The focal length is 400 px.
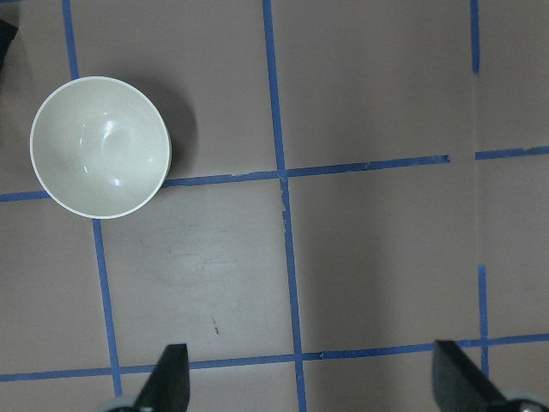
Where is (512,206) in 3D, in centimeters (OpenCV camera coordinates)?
(29.3, -0.2, 49.4)

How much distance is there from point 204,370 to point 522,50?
22.10 inches

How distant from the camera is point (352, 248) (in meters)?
0.503

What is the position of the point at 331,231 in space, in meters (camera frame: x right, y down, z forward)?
(0.069, 0.030, 0.501)

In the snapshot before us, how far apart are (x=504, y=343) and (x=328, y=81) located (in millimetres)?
405

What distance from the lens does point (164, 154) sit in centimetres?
47.7

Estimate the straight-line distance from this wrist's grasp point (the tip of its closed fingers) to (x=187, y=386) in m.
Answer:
0.048

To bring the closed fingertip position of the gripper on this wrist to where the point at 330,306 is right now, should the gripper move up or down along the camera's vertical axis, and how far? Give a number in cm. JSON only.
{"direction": "down", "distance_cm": 7.0}

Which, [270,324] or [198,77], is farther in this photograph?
[270,324]

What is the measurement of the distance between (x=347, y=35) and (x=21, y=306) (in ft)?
1.761

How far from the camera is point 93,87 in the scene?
436 millimetres

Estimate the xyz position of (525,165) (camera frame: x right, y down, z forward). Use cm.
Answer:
(30.5, -5.2, 48.7)

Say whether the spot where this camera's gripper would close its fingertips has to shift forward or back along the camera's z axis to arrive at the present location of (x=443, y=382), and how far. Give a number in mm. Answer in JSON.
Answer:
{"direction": "back", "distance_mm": 26}

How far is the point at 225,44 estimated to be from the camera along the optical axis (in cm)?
47.7

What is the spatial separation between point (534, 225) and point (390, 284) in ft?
0.634

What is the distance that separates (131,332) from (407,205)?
39.0cm

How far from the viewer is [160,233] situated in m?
0.506

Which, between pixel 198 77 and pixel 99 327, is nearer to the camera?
pixel 198 77

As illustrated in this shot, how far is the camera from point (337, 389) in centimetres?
52.4

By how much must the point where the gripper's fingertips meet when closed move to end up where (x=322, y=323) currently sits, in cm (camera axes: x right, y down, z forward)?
(4.7, 9.2, 35.4)

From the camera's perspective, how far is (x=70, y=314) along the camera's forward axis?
0.517 meters

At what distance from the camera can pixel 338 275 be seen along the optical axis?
507mm

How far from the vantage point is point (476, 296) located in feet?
1.666

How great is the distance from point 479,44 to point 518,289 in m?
0.308
